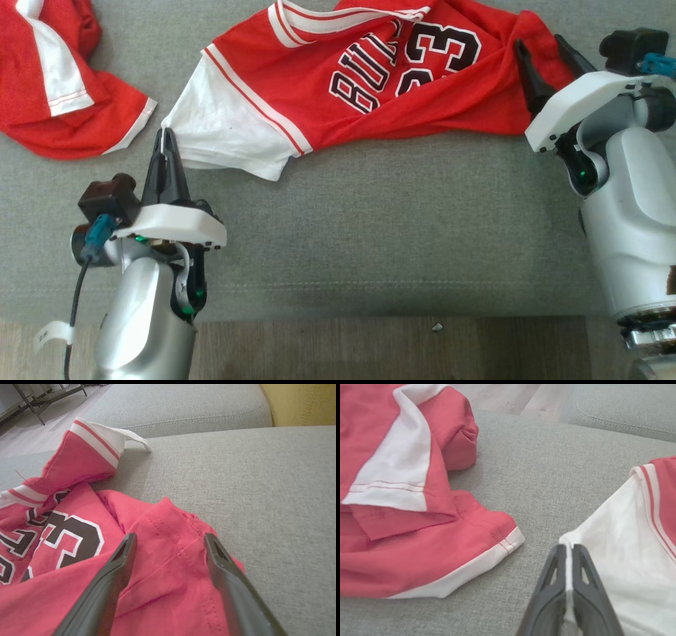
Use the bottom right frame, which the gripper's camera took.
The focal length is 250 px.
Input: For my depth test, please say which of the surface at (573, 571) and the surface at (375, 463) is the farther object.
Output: the surface at (375, 463)
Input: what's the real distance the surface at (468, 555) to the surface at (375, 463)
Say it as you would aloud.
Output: nine centimetres
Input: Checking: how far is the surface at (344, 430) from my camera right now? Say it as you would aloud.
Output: twenty centimetres
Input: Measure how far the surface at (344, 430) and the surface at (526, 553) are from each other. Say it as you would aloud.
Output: fifteen centimetres
